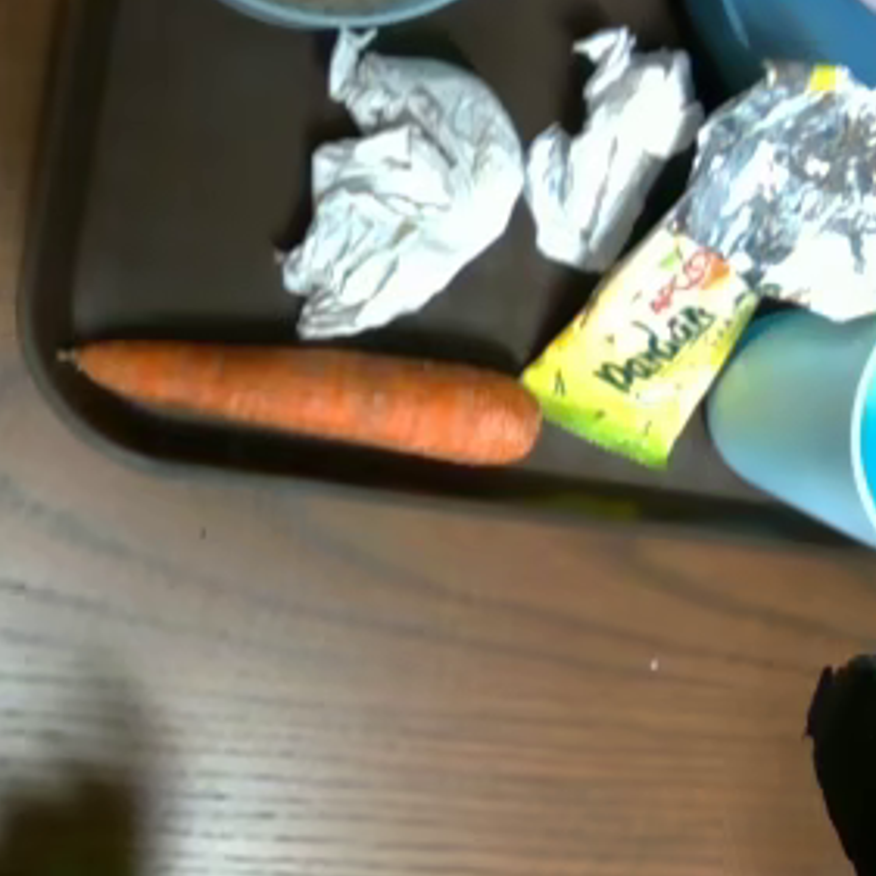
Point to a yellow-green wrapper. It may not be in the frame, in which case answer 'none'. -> (668, 338)
